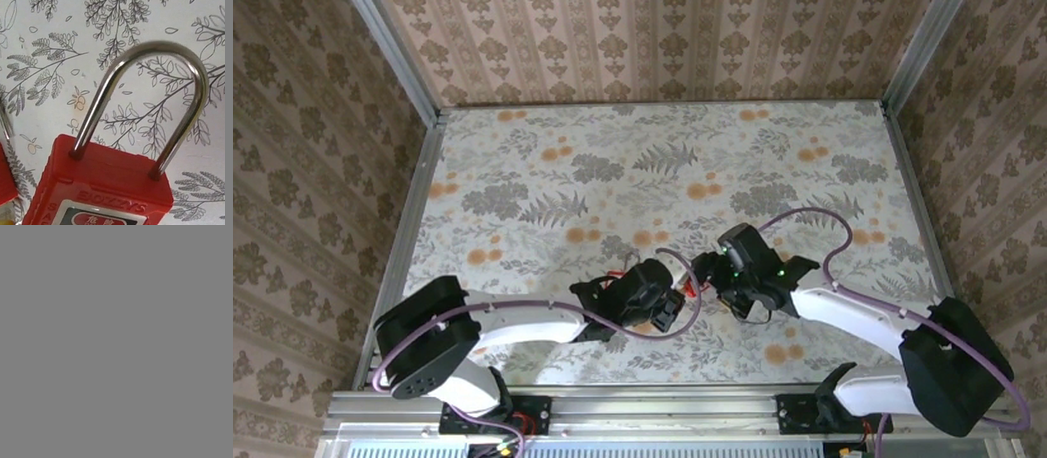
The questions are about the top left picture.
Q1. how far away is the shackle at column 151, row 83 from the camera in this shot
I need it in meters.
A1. 0.135

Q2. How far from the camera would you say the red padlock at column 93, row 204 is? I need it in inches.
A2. 3.3

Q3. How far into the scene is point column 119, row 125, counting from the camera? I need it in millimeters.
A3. 154

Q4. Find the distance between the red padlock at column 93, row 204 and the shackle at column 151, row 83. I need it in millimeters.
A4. 69

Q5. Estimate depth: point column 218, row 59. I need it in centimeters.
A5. 11.3

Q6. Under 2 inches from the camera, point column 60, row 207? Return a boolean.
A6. False

